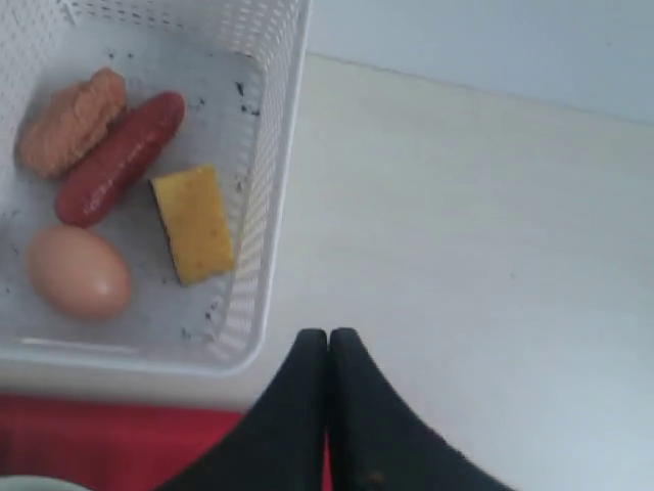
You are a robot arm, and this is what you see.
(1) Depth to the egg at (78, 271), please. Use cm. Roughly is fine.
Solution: 25 centimetres
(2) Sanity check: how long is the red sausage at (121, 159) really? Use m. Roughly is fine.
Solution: 0.09 metres
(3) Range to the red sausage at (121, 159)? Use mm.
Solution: 273 millimetres
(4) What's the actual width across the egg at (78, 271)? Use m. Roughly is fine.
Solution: 0.05 metres
